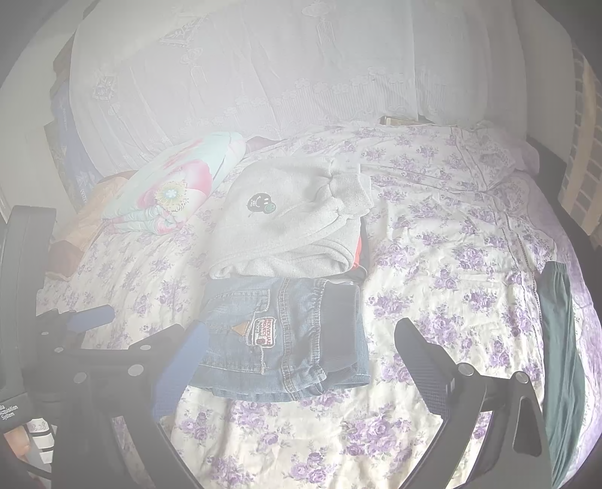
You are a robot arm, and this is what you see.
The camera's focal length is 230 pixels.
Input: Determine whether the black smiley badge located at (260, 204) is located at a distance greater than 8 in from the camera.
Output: Yes
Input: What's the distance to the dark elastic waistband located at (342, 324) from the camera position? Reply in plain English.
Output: From the lens, the dark elastic waistband located at (342, 324) is about 9.6 in away.
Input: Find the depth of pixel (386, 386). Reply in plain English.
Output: The picture puts pixel (386, 386) at a depth of 9.4 in.
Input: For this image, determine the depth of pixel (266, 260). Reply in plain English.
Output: Pixel (266, 260) sits 12.8 in from the camera.
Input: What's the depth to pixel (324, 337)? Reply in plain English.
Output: The range from the camera to pixel (324, 337) is 9.5 in.
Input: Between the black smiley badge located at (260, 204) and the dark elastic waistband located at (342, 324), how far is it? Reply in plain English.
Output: distance from the dark elastic waistband located at (342, 324) to the black smiley badge located at (260, 204) is roughly 8.7 in
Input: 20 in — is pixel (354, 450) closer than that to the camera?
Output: Yes
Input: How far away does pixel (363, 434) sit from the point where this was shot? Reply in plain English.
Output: From where the picture was taken, pixel (363, 434) is about 8.0 in away.
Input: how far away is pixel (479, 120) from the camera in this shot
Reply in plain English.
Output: The depth of pixel (479, 120) is 18.3 in.
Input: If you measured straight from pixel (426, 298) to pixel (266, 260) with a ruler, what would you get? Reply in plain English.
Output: The direct distance between pixel (426, 298) and pixel (266, 260) works out to 9.8 in.
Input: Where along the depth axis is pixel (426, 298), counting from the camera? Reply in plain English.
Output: In camera coordinates, pixel (426, 298) has a depth of 12.5 in.
